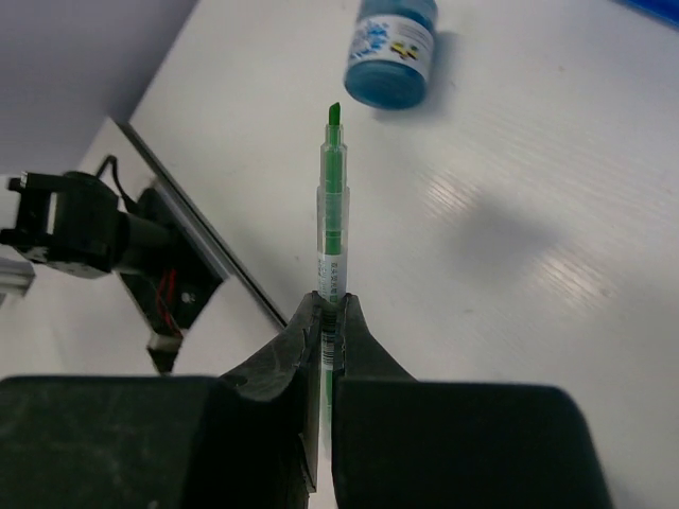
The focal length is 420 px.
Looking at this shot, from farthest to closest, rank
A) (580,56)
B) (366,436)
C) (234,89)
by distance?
(234,89) > (580,56) > (366,436)

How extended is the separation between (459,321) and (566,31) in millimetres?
217

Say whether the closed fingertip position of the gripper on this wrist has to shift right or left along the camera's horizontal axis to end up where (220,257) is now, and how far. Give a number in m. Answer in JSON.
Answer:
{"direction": "left", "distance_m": 0.126}

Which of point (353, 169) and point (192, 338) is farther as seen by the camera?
point (192, 338)

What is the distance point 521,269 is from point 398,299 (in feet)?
0.29

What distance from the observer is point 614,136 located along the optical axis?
0.26 m

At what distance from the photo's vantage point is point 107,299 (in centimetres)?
53.0

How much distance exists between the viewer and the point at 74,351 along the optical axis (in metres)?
0.55

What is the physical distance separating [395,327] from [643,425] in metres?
0.16

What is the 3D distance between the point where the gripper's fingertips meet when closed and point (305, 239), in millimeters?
231

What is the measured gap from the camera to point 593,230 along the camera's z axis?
9.98 inches

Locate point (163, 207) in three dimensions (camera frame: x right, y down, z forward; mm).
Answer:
(-219, -53, 491)

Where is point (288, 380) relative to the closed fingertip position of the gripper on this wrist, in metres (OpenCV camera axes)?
(-0.005, 0.004, -0.075)

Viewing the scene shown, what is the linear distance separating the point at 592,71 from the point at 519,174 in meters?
0.08

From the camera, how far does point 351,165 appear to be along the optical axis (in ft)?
1.20

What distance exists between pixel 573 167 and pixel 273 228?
0.843ft

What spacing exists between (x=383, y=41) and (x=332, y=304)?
235 millimetres

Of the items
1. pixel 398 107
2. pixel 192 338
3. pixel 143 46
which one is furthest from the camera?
pixel 143 46

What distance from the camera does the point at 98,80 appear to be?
1.928 ft

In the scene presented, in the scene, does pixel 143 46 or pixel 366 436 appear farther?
pixel 143 46

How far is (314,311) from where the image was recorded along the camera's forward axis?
0.405ft

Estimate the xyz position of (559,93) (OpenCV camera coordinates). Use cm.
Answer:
(14.4, -10.8, 28.2)

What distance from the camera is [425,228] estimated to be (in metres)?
0.31

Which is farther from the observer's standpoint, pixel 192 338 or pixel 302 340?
pixel 192 338

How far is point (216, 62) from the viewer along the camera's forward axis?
512mm

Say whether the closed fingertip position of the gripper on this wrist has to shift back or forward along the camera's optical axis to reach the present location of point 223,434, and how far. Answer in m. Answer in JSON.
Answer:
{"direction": "back", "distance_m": 0.112}

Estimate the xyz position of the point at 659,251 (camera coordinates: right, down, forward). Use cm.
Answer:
(17.6, 0.0, 23.3)
